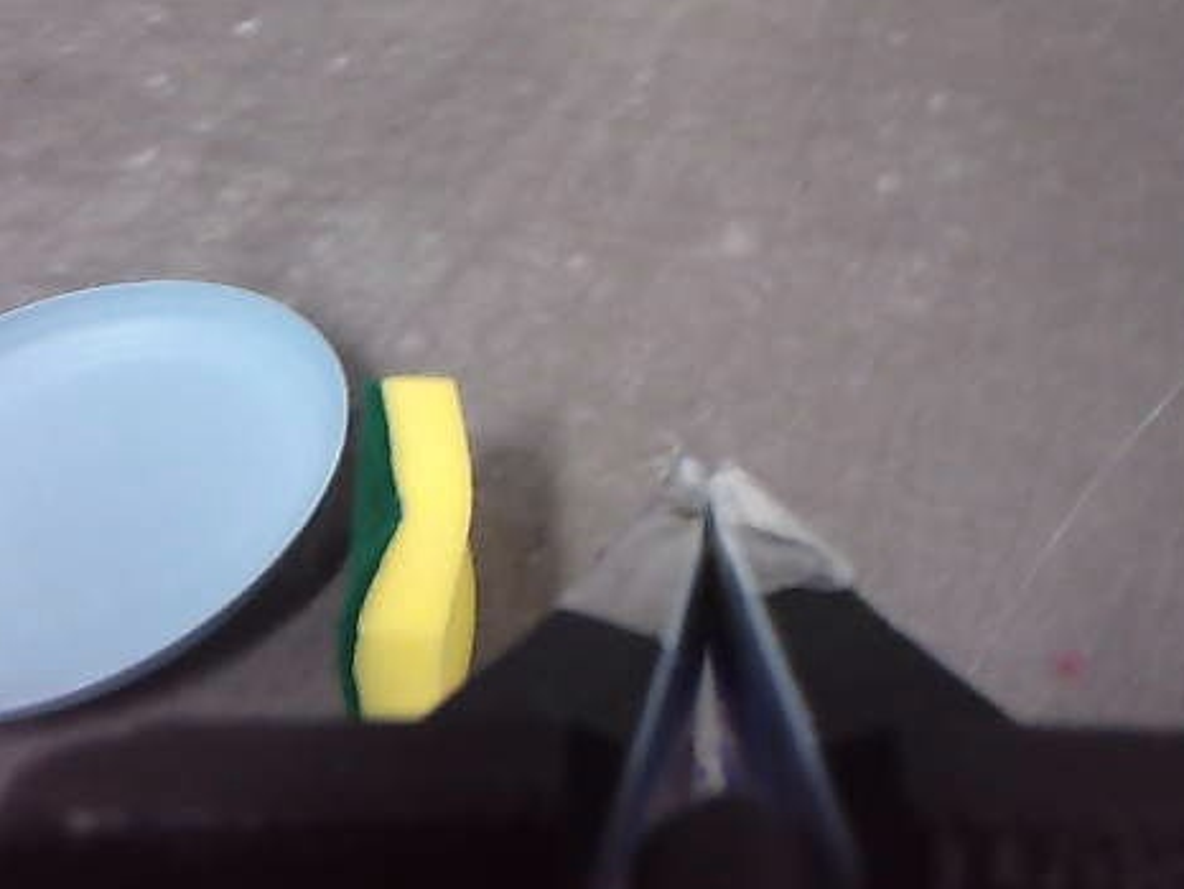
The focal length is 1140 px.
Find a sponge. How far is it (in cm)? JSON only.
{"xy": [413, 546], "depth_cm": 33.4}
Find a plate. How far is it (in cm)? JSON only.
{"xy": [92, 487], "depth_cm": 43.1}
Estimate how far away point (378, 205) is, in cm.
56.6
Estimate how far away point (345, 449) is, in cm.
44.5
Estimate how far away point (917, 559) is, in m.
0.399
